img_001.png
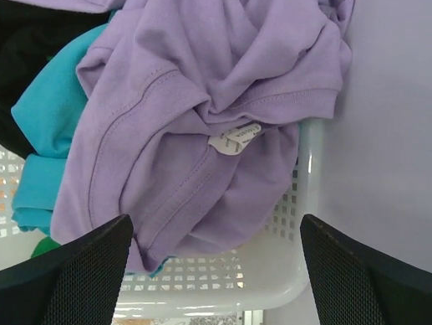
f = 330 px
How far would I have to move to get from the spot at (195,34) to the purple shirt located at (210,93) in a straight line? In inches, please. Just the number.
1.2

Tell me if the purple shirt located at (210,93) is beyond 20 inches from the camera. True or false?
False.

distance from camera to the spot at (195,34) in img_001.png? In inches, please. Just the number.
6.9

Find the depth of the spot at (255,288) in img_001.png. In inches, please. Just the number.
10.1

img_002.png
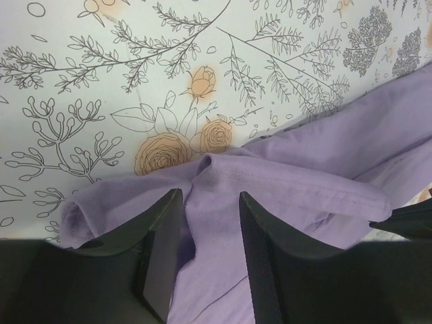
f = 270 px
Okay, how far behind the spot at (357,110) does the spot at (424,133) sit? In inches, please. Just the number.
5.2

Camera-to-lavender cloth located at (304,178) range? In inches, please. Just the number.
7.9

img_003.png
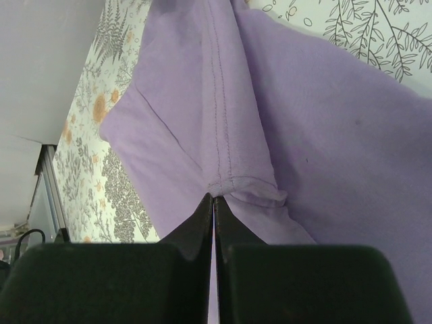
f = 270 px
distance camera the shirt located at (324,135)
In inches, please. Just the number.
6.4

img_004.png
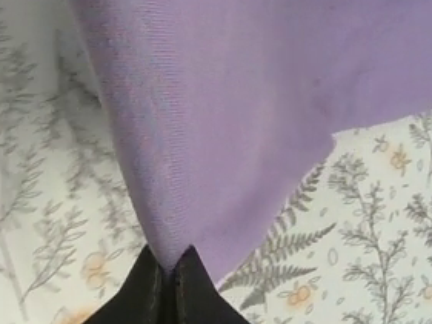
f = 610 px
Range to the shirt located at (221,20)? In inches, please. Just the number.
9.0

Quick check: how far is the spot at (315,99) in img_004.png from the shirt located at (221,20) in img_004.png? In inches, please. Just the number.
3.7

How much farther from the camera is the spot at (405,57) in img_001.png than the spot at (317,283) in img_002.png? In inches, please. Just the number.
4.9

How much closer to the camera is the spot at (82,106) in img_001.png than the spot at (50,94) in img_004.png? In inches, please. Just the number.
2.8

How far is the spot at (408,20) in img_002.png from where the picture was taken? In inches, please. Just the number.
10.5

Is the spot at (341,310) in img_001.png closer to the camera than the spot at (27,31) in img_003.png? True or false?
True.

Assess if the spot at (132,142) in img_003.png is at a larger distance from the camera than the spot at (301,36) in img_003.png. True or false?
True.

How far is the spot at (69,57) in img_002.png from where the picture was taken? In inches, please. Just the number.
4.9

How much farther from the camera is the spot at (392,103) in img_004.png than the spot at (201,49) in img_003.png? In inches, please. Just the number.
4.2

